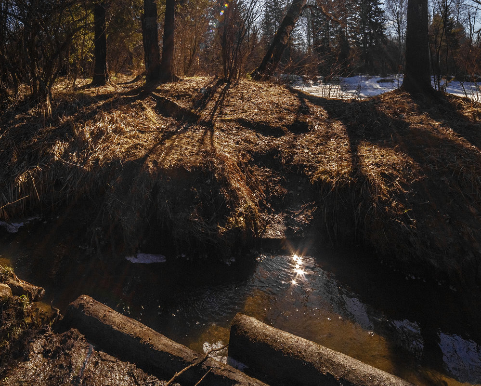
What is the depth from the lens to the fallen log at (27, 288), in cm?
272.5
